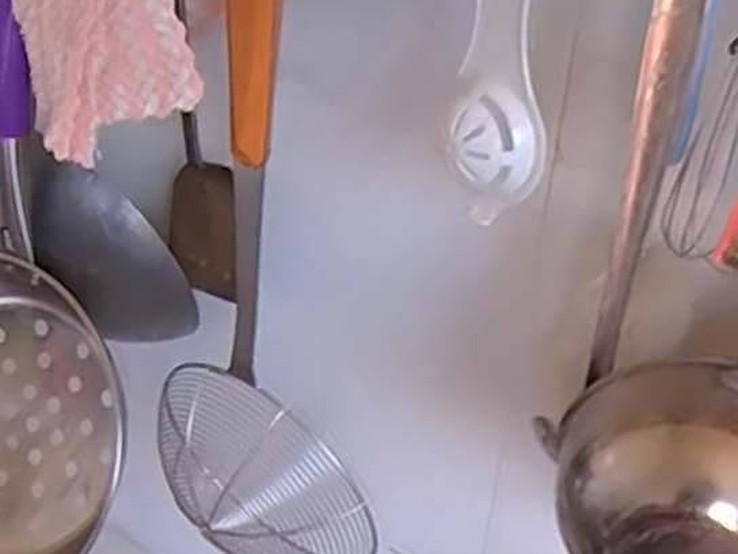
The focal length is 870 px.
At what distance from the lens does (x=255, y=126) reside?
0.424m

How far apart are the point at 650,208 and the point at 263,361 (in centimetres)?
27.7

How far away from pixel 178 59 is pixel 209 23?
78mm

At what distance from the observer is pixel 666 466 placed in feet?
1.063

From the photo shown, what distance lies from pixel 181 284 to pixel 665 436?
0.323 metres

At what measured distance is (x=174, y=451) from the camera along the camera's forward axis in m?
0.541

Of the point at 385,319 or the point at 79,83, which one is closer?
the point at 79,83

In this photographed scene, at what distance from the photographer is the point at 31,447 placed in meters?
0.572

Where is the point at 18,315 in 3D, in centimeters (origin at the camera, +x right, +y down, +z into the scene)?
(-23.7, 2.6, 56.0)

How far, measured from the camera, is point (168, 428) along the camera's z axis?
1.764 feet

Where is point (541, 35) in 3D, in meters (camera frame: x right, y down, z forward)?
(0.074, -0.106, 0.394)

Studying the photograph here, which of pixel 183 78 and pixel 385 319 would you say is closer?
pixel 183 78

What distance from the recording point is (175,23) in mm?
400

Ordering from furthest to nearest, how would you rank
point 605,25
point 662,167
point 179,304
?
point 179,304, point 605,25, point 662,167

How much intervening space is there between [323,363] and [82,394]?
0.168 metres

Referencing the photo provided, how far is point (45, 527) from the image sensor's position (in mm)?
547

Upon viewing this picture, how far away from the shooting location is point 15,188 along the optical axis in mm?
489

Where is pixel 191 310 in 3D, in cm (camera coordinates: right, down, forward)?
(-12.1, 2.2, 57.6)

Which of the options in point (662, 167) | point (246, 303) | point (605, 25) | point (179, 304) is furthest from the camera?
point (179, 304)

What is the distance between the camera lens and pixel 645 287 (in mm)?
375

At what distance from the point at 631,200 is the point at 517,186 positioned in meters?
0.048

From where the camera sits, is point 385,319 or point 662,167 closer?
point 662,167

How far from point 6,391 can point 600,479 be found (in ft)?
1.357
